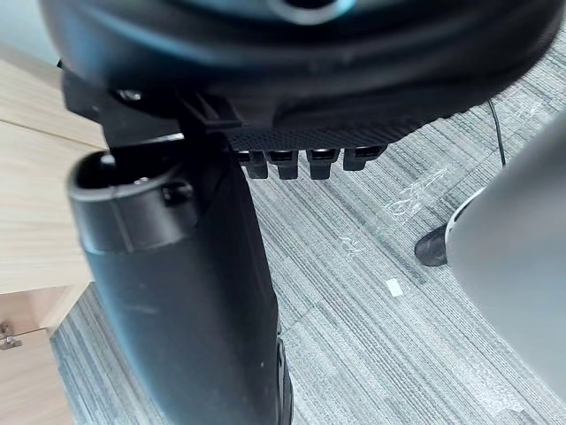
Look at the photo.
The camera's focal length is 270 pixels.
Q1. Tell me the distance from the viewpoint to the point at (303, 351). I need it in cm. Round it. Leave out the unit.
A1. 68

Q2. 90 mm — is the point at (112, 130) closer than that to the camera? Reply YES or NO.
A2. YES.

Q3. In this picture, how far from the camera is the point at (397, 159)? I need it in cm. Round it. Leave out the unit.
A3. 61

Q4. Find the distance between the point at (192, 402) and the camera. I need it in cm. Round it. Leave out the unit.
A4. 6

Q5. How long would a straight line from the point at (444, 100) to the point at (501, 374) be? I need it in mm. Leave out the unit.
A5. 696

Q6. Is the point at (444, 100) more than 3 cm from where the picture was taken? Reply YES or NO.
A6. YES.

